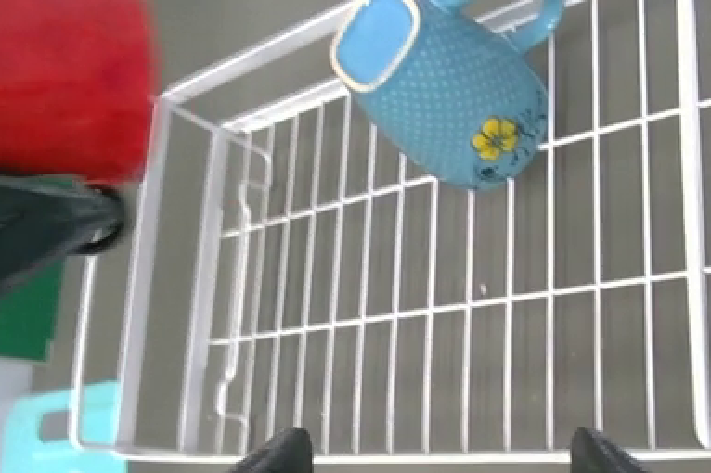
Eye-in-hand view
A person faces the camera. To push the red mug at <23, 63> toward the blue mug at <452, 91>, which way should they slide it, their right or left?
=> Left.
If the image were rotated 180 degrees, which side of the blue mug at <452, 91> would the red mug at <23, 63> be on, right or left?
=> Right.
